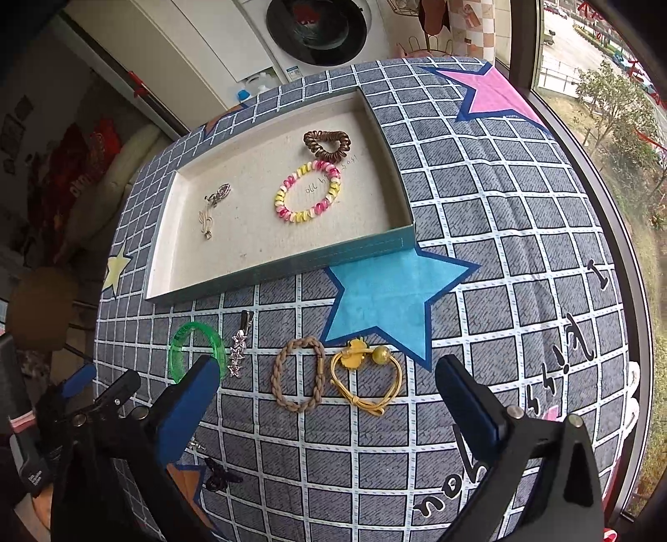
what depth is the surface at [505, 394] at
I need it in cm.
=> 13.9 cm
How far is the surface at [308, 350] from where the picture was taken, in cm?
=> 20.0 cm
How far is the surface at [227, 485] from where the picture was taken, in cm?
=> 18.1 cm
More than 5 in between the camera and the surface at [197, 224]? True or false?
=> True
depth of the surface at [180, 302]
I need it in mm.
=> 258 mm
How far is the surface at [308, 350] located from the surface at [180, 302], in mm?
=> 165 mm
